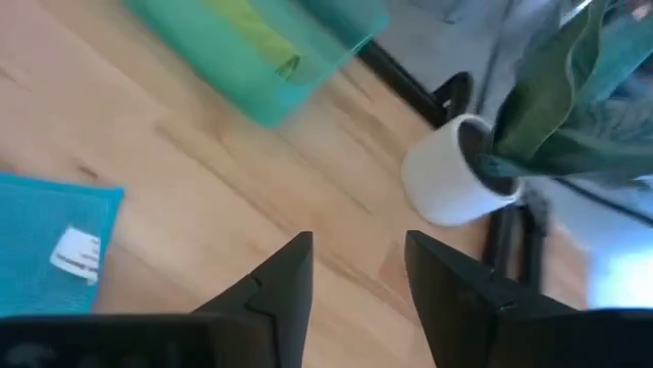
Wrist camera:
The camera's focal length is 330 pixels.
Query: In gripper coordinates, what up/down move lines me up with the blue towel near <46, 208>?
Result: It's 2.4 centimetres down.
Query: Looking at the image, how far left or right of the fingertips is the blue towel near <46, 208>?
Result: My estimate is 17.5 centimetres to the left.
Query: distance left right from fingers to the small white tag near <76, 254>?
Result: My estimate is 15.5 centimetres to the left.
